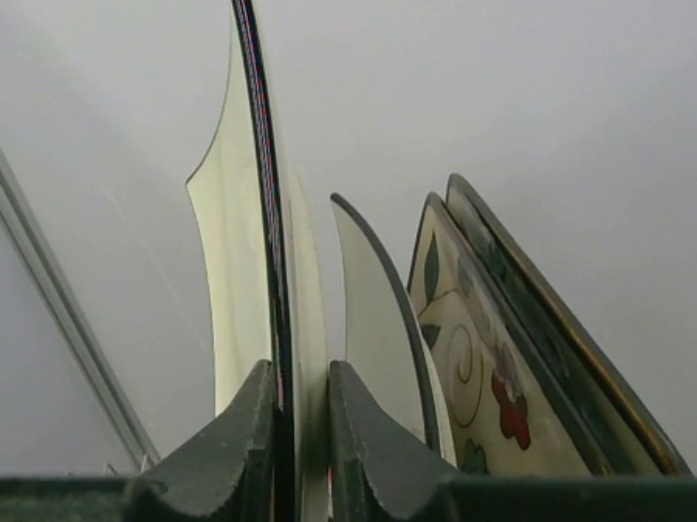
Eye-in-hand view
(1) What's the range from the camera to the spot at <638, 285> in meters? A rough figure will do. Digits only.
Solution: 0.44
(2) What's the range from the camera to the spot at <282, 115> in meters? A rough figure will do. Digits only.
Solution: 0.50
(3) What's the range from the camera to the spot at <412, 161> in meters? A rough figure will do. Digits only.
Solution: 0.47
(4) What's the range from the camera to the spot at <491, 146> in meters? A rough figure will do. Digits only.
Solution: 0.44
(5) What's the range from the camera to the spot at <652, 188> in meters? A rough figure will do. Digits only.
Solution: 0.40
(6) What's the range from the camera to the spot at <586, 189> in meters? A rough figure will do. Digits only.
Solution: 0.42
